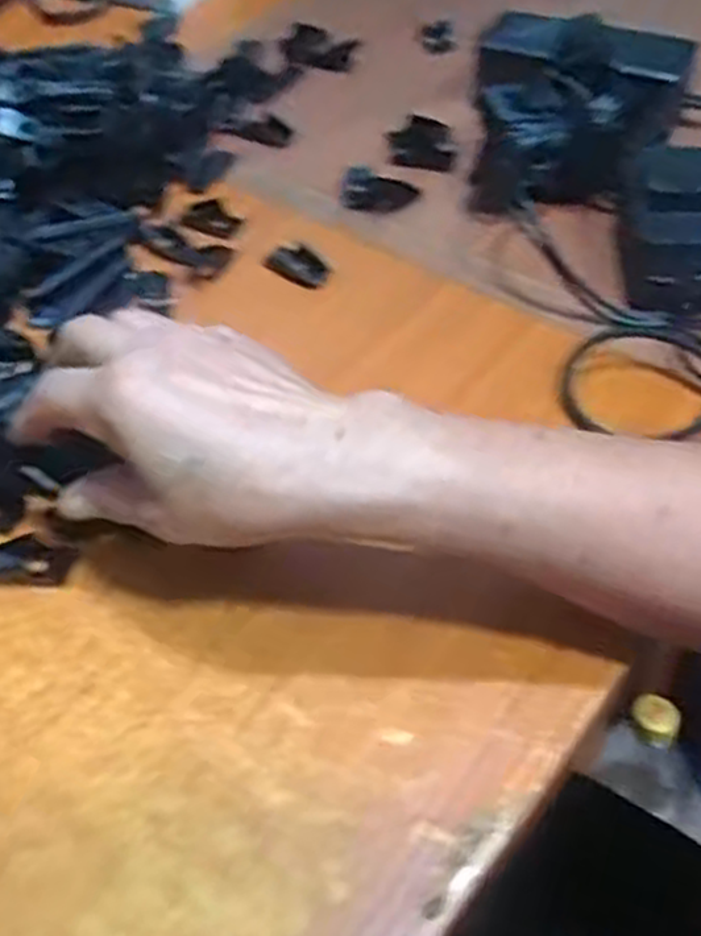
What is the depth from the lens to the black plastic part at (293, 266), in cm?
54.2
